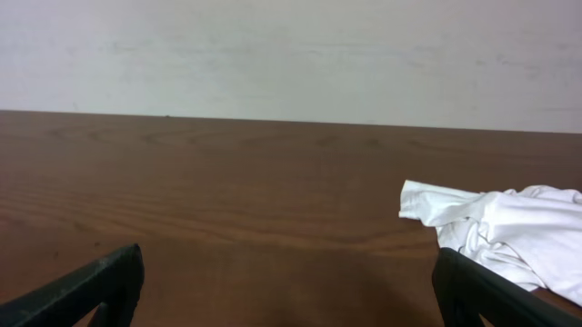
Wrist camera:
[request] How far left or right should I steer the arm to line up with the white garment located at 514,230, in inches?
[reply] 9.3 inches right
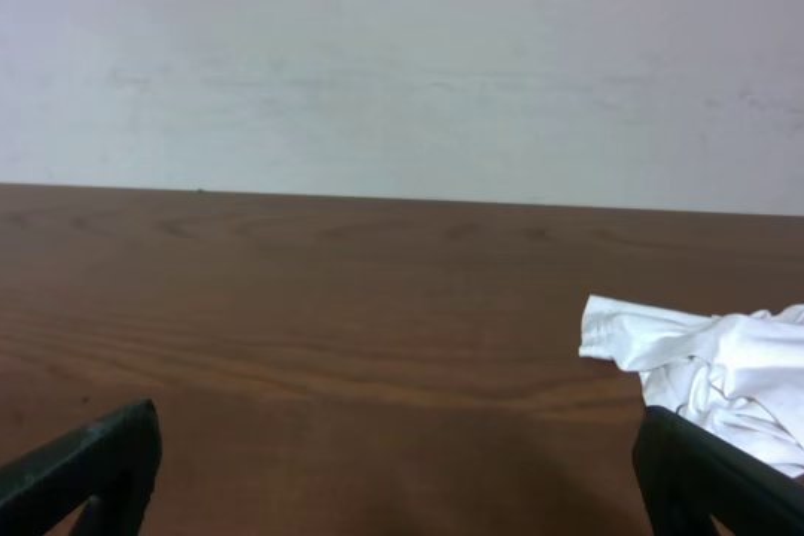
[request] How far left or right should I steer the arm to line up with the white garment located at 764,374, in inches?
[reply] 9.3 inches right
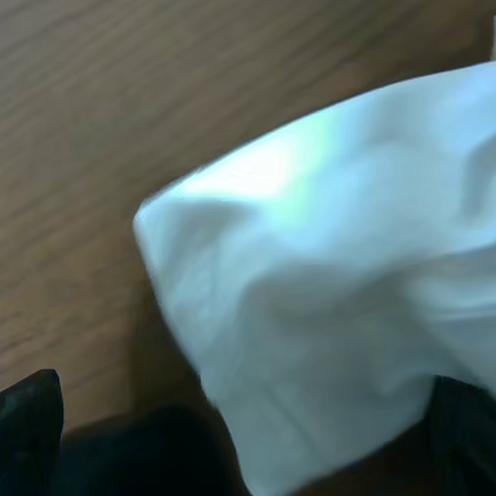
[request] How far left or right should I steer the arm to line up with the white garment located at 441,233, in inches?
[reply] 1.7 inches right
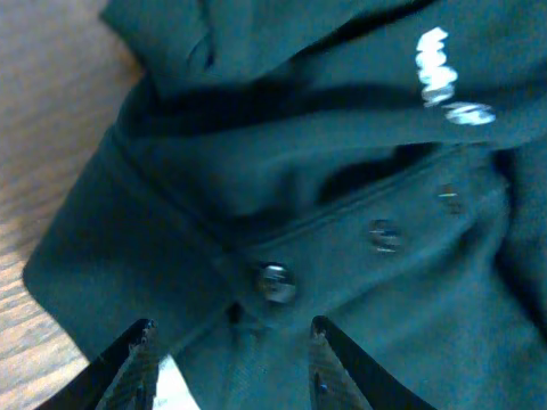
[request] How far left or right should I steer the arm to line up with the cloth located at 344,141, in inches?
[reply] 1.8 inches right
